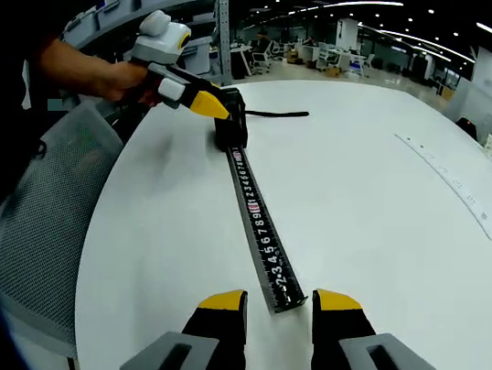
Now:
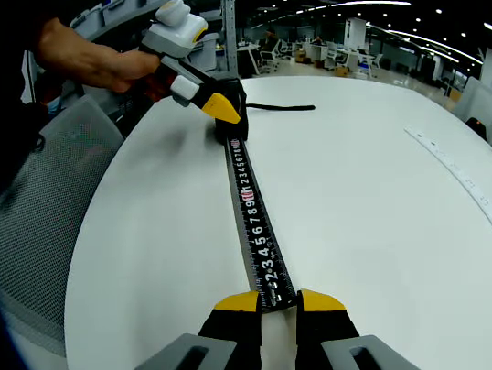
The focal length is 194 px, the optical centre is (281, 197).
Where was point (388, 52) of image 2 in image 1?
[380, 52]
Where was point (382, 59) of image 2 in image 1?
[374, 59]
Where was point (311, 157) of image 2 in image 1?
[307, 163]
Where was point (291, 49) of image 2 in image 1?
[283, 50]
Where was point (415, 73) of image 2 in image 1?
[407, 72]
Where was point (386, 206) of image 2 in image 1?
[377, 208]
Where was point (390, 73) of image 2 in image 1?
[382, 73]
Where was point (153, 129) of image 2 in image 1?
[152, 134]
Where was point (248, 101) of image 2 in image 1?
[246, 109]
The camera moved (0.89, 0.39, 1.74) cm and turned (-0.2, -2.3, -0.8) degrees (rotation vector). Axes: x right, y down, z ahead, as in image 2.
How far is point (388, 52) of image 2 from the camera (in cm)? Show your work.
Same point in image 1: (380, 52)
Lens distortion: too large to triangulate
Depth by eye ≈ 363.7 cm
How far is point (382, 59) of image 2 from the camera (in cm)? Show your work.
Same point in image 1: (374, 59)
Lens distortion: too large to triangulate
Depth by eye ≈ 386.8 cm
